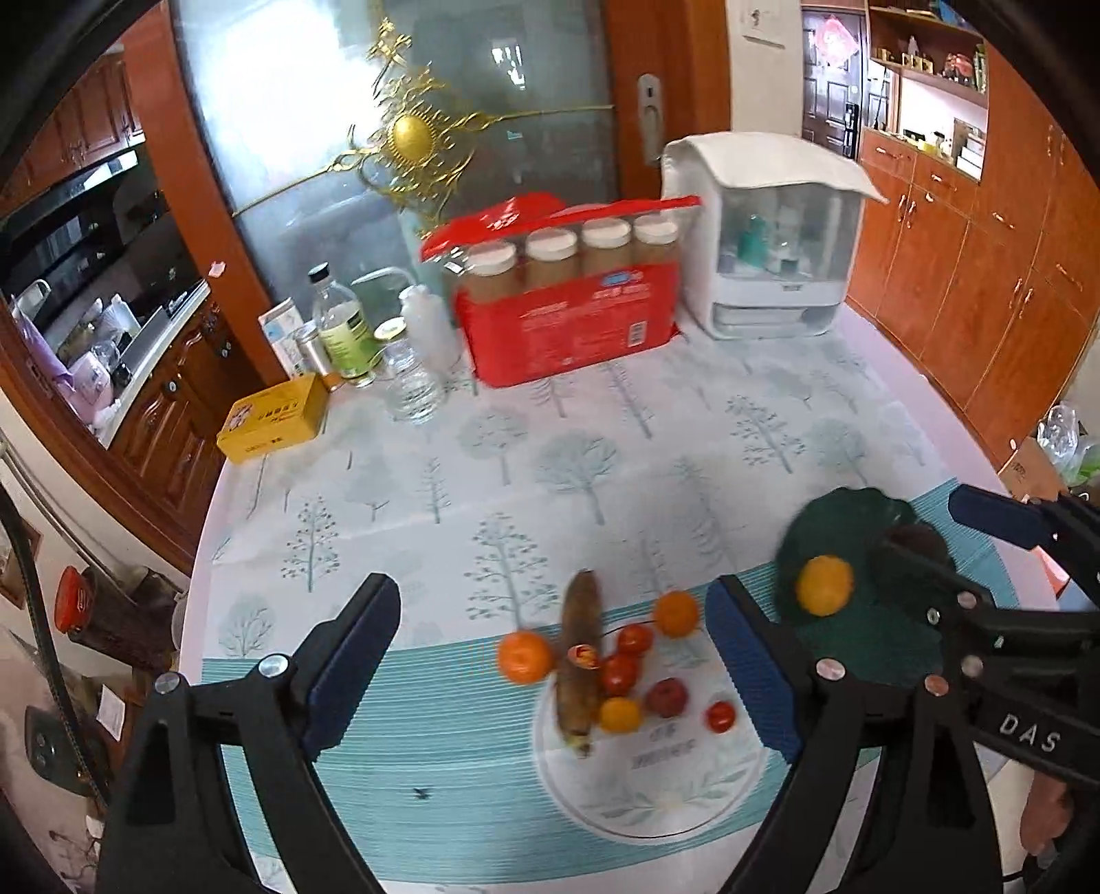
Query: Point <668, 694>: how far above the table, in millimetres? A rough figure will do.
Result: 26 millimetres
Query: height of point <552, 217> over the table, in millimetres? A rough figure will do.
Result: 216 millimetres
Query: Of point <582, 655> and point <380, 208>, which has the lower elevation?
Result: point <582, 655>
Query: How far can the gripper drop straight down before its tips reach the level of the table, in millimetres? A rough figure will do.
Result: 245 millimetres
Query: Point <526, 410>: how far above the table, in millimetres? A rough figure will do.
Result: 0 millimetres
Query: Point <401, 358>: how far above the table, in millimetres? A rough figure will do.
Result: 47 millimetres
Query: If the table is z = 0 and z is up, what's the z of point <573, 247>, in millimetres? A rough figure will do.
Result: 179 millimetres
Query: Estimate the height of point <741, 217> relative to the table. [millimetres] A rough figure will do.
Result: 196 millimetres
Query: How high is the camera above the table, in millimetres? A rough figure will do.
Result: 369 millimetres
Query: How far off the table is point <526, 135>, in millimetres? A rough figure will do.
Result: 290 millimetres
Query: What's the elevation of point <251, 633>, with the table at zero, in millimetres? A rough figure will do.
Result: 0 millimetres
